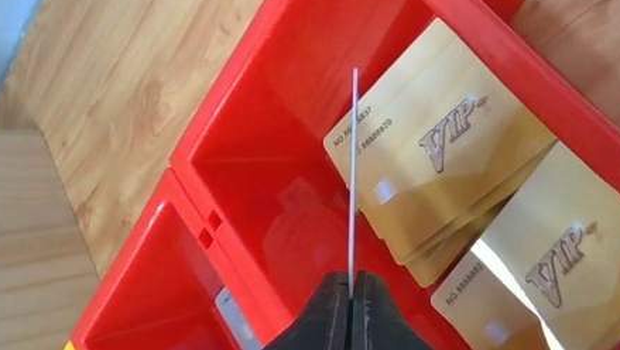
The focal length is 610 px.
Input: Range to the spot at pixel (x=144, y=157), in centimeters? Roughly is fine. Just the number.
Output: 38
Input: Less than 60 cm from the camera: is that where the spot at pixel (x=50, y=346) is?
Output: Yes.
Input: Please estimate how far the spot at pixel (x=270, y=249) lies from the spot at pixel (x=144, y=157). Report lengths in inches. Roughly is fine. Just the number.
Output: 8
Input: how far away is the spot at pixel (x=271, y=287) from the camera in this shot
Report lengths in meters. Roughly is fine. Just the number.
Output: 0.20
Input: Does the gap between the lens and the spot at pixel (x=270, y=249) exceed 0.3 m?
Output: No.
